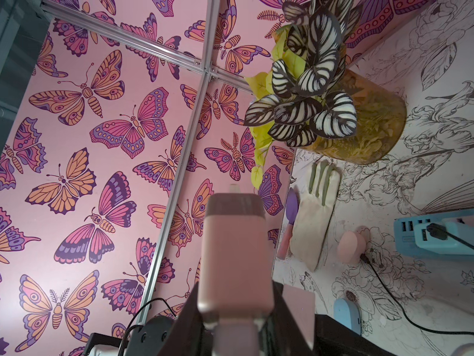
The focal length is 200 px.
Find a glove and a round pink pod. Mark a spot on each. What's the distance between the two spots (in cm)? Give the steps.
Glove: pixel (317, 197), depth ≈ 53.4 cm
Round pink pod: pixel (351, 245), depth ≈ 37.6 cm
Difference across the image ≈ 6.8 cm
Depth difference = 53.4 - 37.6 = 15.8 cm
Total distance = sqrt(difference across the image^2 + depth difference^2) = sqrt(6.8^2 + 15.8^2) = 17.2 cm
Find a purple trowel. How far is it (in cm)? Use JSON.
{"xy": [291, 208], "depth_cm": 64.8}
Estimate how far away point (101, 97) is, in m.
0.71
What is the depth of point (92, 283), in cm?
66.7
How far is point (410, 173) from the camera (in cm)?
33.1
